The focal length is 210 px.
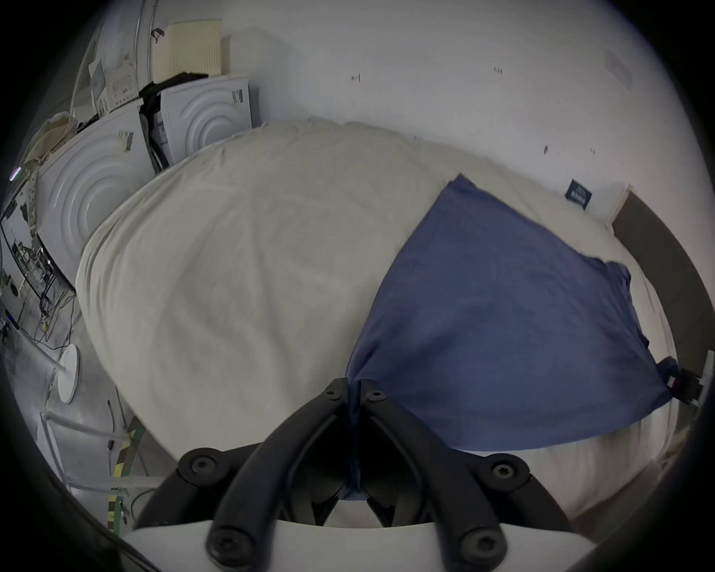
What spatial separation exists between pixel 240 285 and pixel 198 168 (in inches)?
19.61

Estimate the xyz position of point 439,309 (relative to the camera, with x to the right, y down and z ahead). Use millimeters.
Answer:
(76, 21, 188)

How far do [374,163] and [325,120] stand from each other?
0.729m

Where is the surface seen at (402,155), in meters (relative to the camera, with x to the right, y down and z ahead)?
(0.114, -0.339, 0.470)

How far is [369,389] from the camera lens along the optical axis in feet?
0.303

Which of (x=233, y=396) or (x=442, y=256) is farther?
(x=442, y=256)

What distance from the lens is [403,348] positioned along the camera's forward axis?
161 millimetres

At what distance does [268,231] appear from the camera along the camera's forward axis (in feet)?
0.796

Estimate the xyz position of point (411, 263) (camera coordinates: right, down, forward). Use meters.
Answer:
(0.058, -0.026, 0.224)

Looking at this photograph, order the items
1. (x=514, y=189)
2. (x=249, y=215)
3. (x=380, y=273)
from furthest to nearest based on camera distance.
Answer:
(x=514, y=189) > (x=249, y=215) > (x=380, y=273)

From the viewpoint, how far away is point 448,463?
0.145ft

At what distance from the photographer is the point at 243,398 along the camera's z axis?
12.8 cm

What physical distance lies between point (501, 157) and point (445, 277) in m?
1.009

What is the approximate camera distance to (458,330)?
17.8 cm

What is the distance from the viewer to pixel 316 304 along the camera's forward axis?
0.605ft

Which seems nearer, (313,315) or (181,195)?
(313,315)

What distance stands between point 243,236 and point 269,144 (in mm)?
467

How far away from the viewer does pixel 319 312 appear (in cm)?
18.0

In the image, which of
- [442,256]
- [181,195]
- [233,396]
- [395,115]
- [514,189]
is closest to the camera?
[233,396]

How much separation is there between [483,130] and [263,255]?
1.082 meters

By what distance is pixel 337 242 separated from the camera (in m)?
0.236

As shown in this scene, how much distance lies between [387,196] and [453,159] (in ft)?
1.344

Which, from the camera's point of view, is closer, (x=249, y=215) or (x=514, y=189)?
(x=249, y=215)
